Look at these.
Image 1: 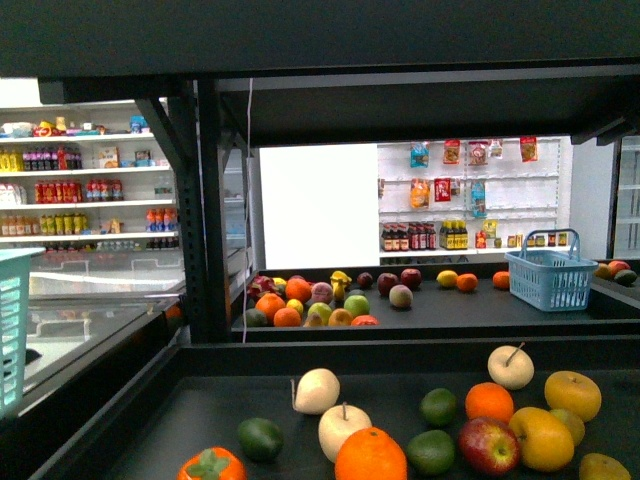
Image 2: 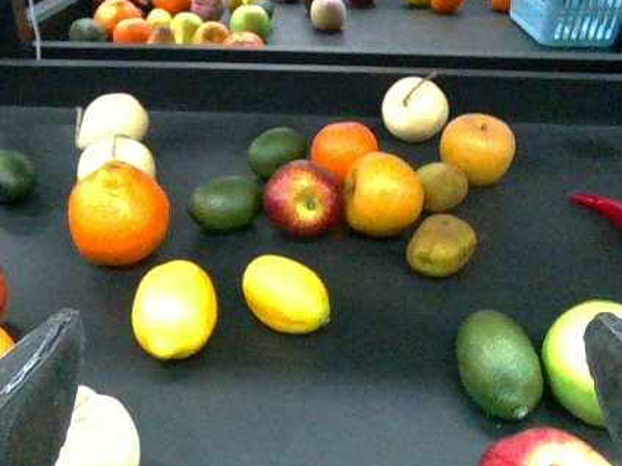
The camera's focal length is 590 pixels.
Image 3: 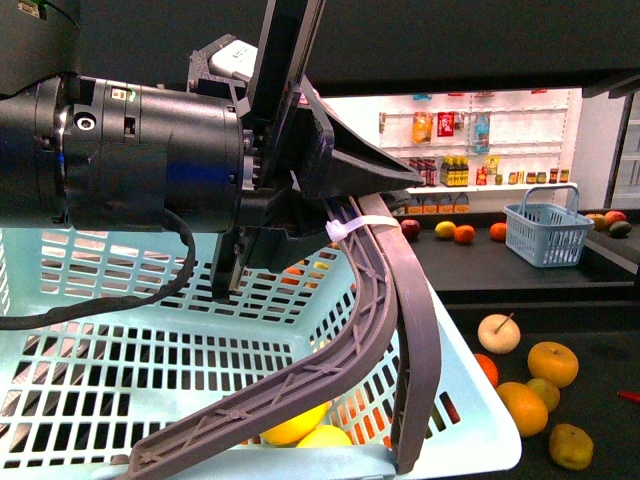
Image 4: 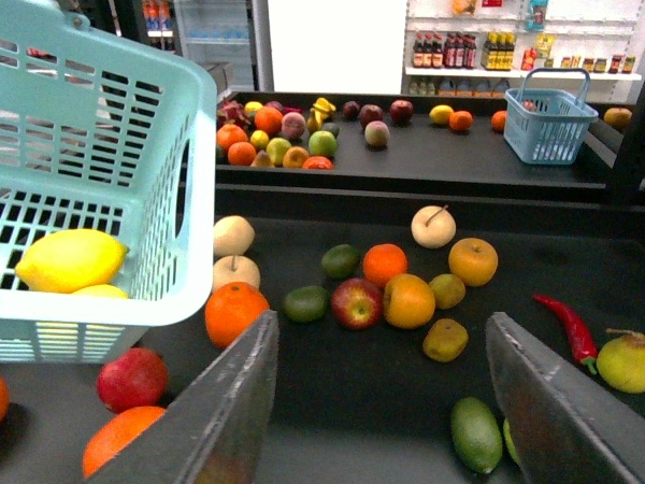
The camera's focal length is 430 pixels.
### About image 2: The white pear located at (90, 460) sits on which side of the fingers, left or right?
left

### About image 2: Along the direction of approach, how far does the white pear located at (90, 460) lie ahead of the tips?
14.0 centimeters

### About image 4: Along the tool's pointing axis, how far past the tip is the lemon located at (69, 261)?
27.4 centimeters

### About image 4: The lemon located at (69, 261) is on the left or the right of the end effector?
left

